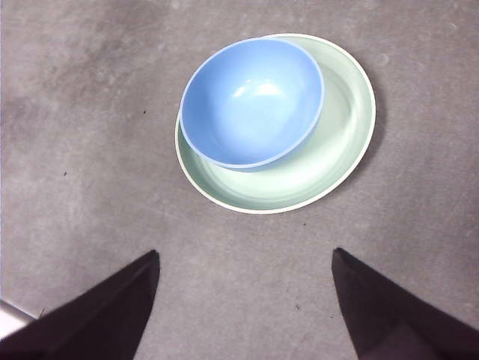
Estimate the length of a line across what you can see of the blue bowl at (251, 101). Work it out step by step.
Physical size ≈ 13.5 cm
Edges: (193, 149), (311, 57)
Apparent size = sqrt((311 - 193)^2 + (149 - 57)^2) = 150 px
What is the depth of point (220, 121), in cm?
36.2
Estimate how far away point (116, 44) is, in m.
0.47
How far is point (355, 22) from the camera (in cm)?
37.4
